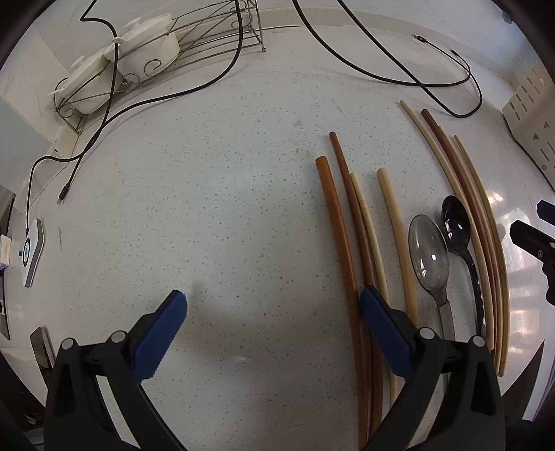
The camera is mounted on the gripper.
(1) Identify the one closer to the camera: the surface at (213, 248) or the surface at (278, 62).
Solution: surface at (213, 248)
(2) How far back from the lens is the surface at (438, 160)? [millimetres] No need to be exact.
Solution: 136
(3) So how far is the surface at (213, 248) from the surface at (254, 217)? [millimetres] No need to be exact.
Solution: 33
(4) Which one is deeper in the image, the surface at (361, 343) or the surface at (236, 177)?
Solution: surface at (236, 177)
